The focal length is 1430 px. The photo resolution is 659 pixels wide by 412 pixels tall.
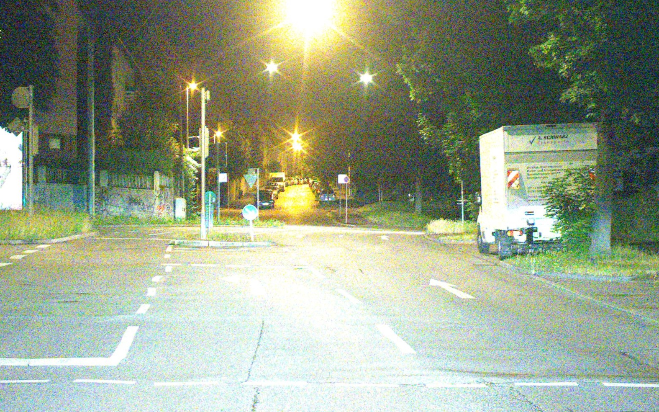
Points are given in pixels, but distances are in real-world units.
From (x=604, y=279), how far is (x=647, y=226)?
58.5 ft

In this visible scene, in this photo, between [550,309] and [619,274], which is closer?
[550,309]

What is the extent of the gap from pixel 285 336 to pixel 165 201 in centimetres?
5788

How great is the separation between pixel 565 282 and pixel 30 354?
44.0 feet

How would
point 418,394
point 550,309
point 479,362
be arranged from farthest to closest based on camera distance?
point 550,309
point 479,362
point 418,394

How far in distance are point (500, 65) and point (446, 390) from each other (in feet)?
103

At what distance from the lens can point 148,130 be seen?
75921mm

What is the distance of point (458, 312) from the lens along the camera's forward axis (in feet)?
61.5

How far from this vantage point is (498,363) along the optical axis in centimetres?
1329

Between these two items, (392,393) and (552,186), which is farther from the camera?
(552,186)

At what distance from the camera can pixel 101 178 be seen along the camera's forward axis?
6873 cm

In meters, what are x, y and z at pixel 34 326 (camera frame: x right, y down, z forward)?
(-3.28, 1.33, 15.92)

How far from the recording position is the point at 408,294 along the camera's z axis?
2201cm

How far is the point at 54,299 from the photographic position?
1968cm

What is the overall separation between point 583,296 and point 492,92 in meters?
20.8

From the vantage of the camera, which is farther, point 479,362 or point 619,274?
point 619,274

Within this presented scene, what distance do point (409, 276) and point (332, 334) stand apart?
1115cm

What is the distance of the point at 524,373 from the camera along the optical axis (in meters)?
12.6

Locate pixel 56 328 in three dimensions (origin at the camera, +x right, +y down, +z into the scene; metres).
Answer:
(-3.04, 1.35, 15.93)

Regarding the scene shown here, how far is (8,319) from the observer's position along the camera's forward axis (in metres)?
16.8

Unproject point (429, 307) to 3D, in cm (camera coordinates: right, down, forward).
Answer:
(135, 137, 1943)

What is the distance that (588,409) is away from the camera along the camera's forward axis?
34.1 feet

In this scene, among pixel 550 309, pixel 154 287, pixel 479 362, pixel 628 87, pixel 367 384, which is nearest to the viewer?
pixel 367 384
